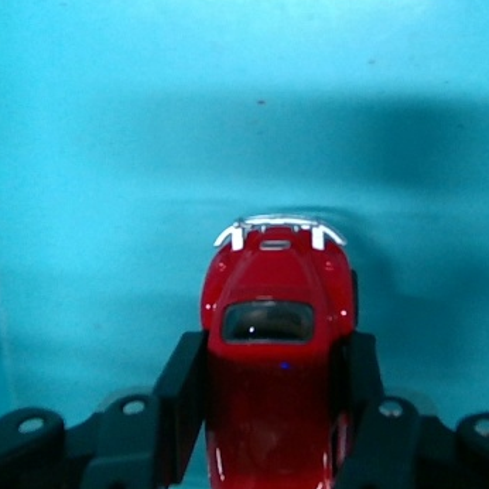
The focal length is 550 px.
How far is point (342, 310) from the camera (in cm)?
14.9
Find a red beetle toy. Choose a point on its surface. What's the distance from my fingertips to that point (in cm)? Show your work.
Where the fingertips would meet: at (279, 366), depth ≈ 16.4 cm
Red beetle toy: at (273, 313), depth ≈ 14.0 cm
Forward = object depth - fingertip depth = 14.0 - 16.4 = -2.4 cm
Right of the fingertips ≈ 0.0 cm
Down from the fingertips ≈ -2.2 cm
Distance = √(forward² + right² + down²) = √((-2.4)² + 0.0² + (-2.2)²) = 3.3 cm
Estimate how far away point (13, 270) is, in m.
0.206
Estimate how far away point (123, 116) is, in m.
0.190
